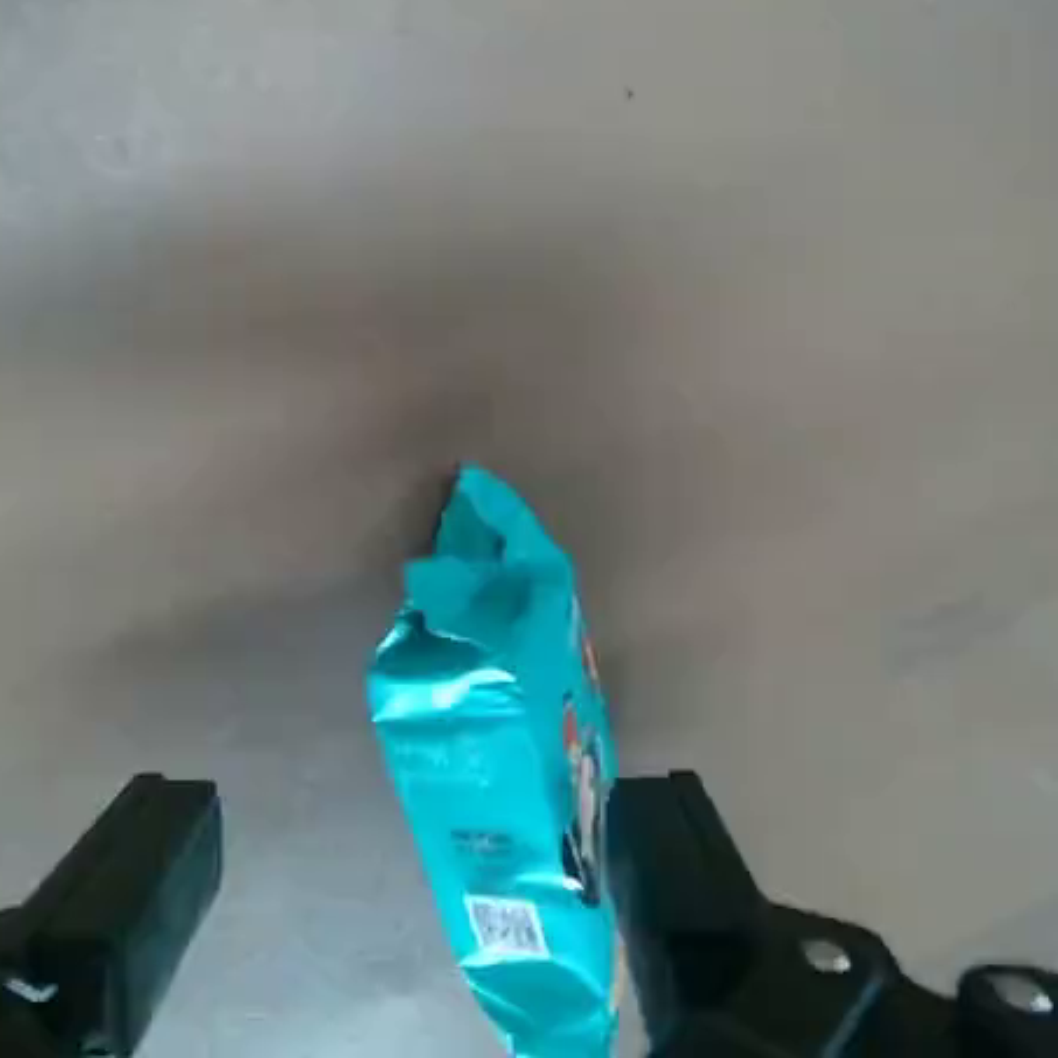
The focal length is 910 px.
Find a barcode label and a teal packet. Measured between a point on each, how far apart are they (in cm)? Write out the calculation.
Barcode label: pixel (507, 928), depth ≈ 18.2 cm
Teal packet: pixel (482, 683), depth ≈ 15.8 cm
Gap across the image ≈ 5.5 cm
Depth gap = 18.2 - 15.8 = 2.4 cm
Straight-line distance = √(gap across the image² + depth gap²) = √(5.5² + 2.4²) = 6.0 cm
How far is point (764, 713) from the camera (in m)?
0.23
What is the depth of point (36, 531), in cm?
18.1
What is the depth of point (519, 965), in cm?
18.6
